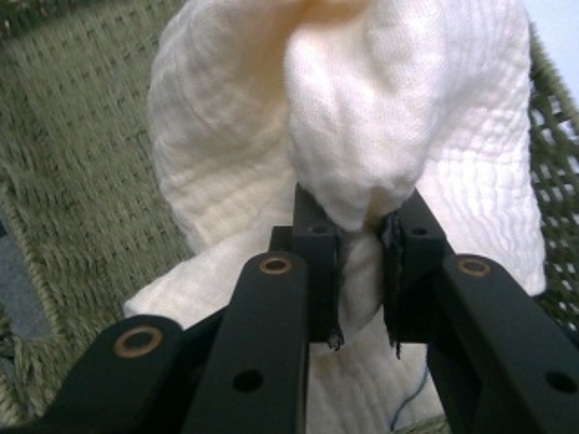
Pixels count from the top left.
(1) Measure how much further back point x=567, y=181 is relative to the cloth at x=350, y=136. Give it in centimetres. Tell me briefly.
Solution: About 9.1 cm.
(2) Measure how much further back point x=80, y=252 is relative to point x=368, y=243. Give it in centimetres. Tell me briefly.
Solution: About 16.3 cm.
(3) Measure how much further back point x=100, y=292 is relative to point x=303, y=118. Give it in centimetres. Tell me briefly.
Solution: About 17.6 cm.
